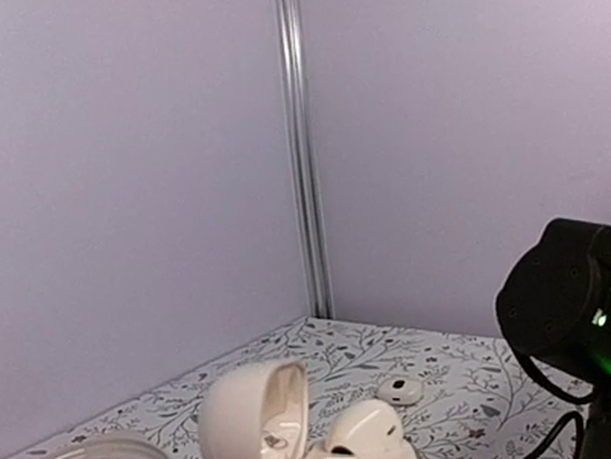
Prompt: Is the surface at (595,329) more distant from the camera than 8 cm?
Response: Yes.

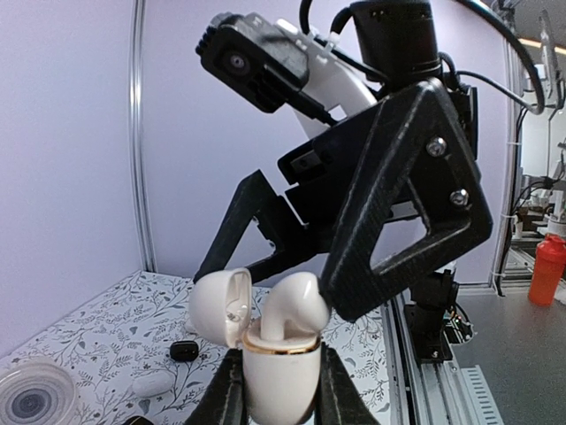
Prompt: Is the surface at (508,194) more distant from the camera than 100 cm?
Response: No.

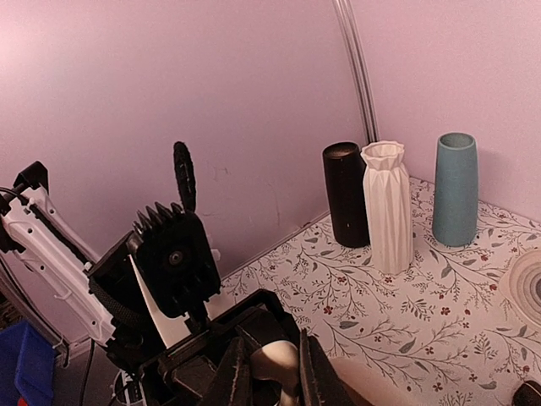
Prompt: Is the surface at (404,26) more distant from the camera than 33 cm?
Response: Yes.

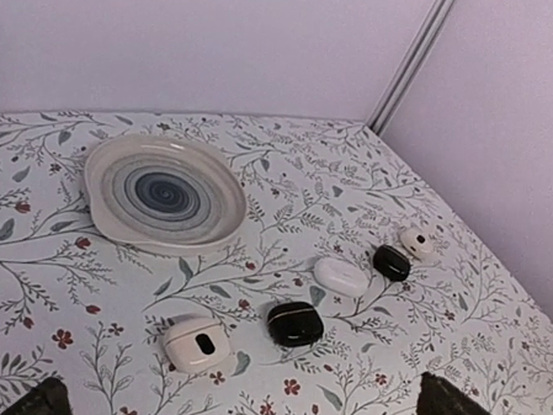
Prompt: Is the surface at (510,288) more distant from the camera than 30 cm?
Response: Yes.

